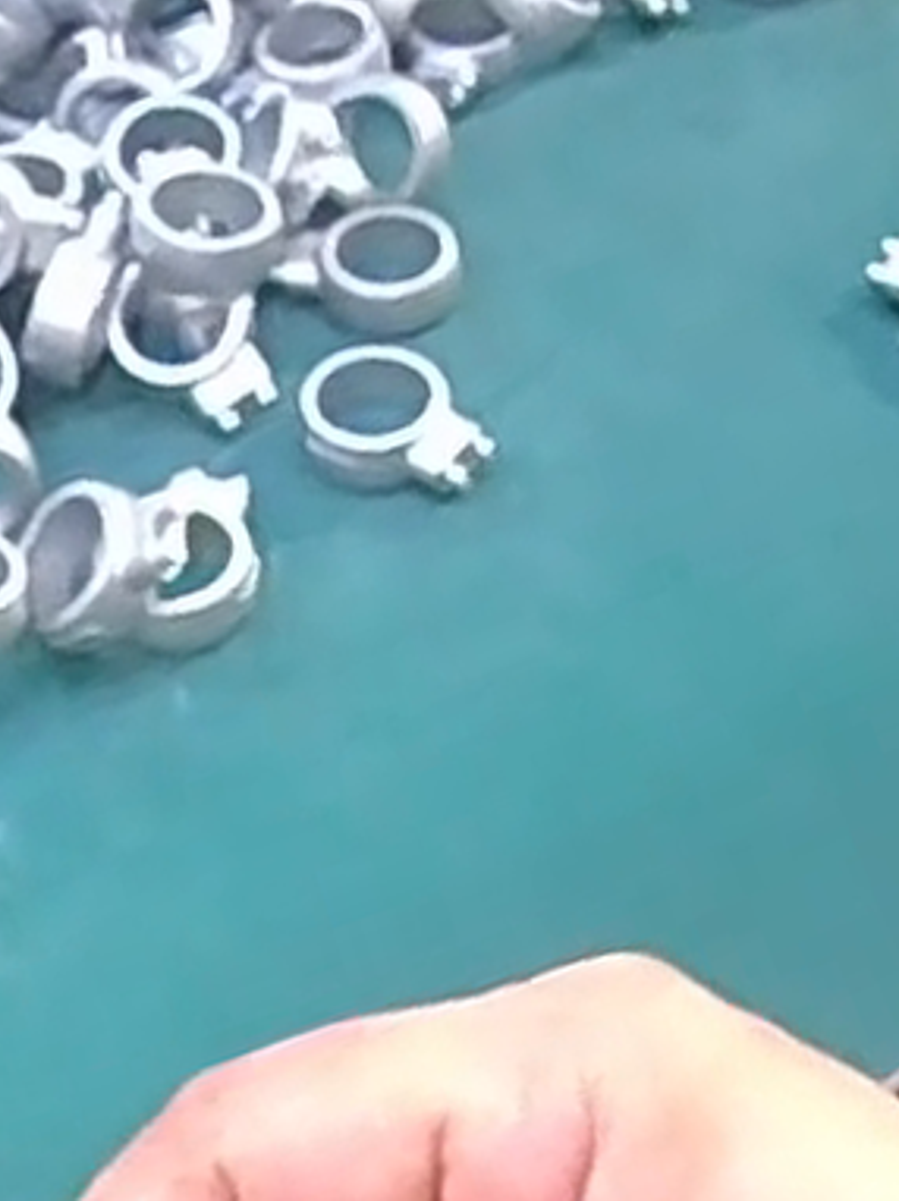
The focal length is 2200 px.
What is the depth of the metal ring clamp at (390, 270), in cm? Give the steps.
Edge pixels: (317, 268), (464, 268)
Physical span ≈ 2.7 cm
Span in pixels = 464 − 317 = 147 px
Distance = focal length × physical span / span in pixels = 2200 × 2.7 / 147 = 40.4 cm
